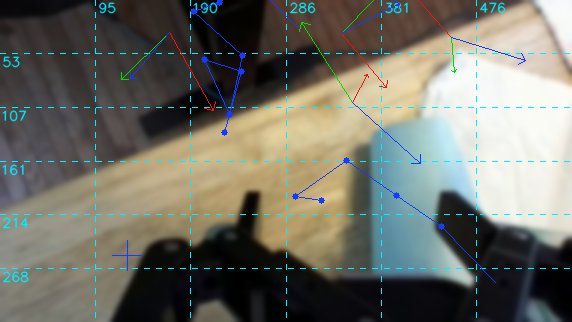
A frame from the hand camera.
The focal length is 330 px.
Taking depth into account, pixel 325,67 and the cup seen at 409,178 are 42.7 inches apart.
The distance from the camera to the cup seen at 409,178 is 8.5 inches.
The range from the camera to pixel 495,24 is 11.6 inches.
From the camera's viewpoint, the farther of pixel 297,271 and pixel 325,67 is pixel 325,67.
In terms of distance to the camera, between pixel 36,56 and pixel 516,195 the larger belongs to pixel 36,56.
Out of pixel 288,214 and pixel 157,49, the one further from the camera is pixel 157,49.
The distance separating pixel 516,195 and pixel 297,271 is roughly 10.7 inches.
